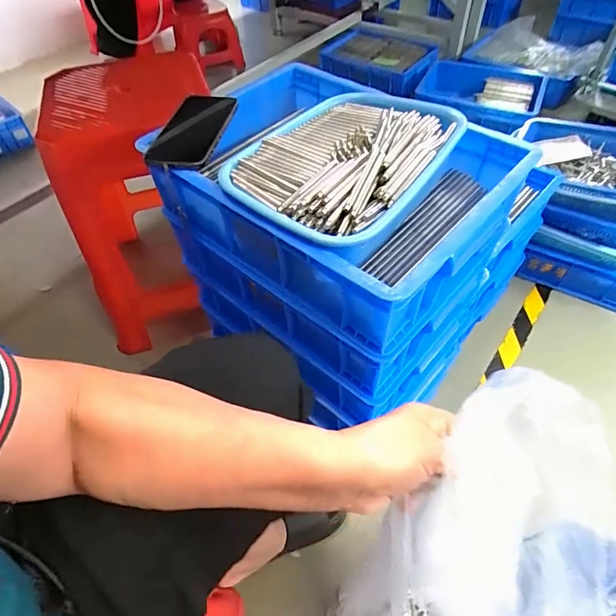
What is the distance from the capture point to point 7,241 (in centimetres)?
109.7

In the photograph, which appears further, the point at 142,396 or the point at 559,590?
the point at 559,590

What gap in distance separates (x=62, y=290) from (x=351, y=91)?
3.139 feet

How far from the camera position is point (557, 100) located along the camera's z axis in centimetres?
152.2

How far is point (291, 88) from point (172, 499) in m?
0.598

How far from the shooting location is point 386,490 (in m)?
0.277

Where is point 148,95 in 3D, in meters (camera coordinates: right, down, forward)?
(-0.332, -0.443, 0.866)

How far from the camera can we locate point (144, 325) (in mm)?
902

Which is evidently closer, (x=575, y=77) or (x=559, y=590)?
(x=559, y=590)

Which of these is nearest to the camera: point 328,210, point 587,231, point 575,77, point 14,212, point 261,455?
point 261,455

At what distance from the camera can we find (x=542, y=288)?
100.6 centimetres

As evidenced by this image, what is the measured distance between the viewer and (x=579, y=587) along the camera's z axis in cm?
50.0

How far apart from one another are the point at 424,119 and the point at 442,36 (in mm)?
1496

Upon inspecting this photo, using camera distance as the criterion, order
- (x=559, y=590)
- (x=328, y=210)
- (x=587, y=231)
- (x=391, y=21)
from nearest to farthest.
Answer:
(x=328, y=210) < (x=559, y=590) < (x=587, y=231) < (x=391, y=21)

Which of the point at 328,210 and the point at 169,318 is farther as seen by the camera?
the point at 169,318

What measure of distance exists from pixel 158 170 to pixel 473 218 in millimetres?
376

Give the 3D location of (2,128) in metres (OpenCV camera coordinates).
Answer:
(-0.982, -0.578, 1.340)

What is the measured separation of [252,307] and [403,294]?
0.310 m

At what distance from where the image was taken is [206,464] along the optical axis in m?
0.275

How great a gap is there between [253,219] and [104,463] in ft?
0.847

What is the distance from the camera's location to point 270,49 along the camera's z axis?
2.283 metres

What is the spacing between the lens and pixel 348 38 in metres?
1.783

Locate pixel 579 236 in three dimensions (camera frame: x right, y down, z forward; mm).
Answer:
(576, -151, 883)
